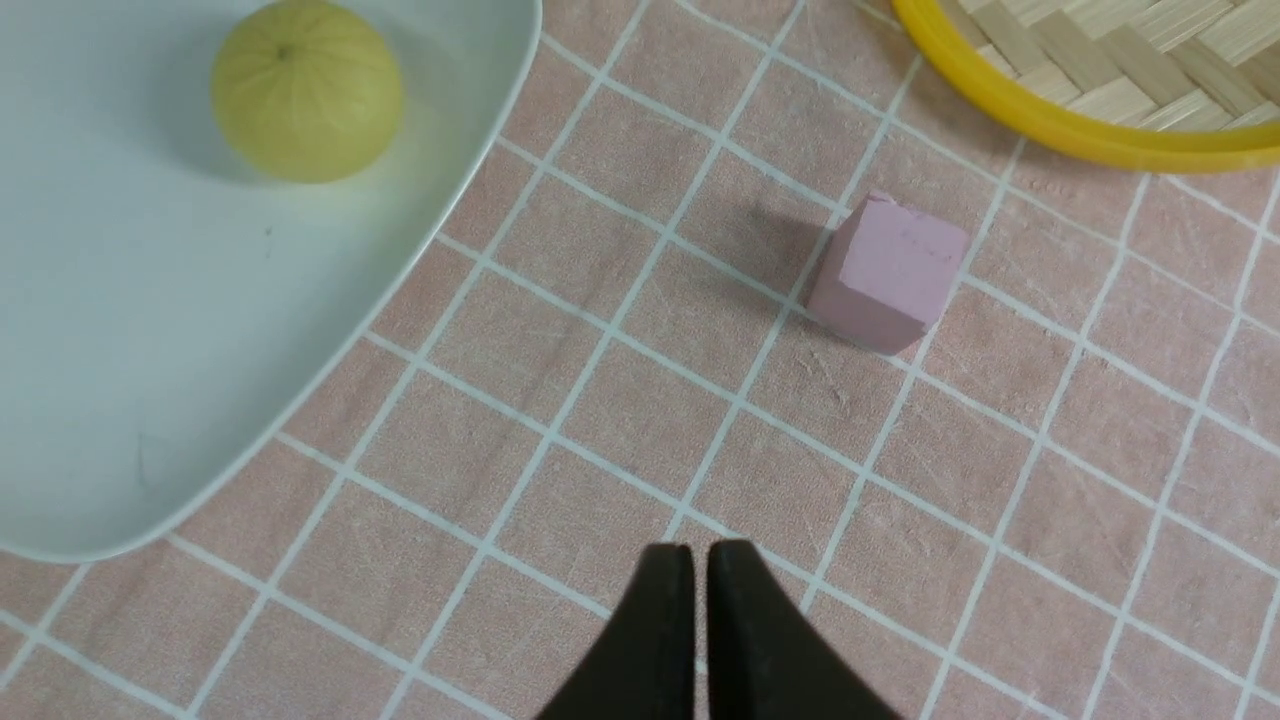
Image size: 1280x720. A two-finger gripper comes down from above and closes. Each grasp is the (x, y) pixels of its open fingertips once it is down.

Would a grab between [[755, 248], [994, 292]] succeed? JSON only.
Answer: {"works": true}

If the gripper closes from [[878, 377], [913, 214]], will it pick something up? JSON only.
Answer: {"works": true}

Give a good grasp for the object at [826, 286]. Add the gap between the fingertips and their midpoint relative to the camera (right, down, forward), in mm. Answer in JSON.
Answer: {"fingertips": [[793, 251], [951, 319]], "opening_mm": 59, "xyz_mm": [73, -31, 311]}

